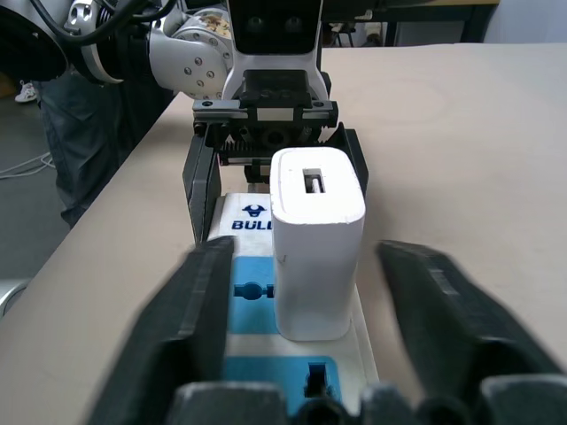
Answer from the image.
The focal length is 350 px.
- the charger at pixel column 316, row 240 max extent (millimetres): 60
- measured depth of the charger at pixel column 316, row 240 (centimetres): 8.8
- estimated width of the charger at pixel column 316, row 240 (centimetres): 2.2
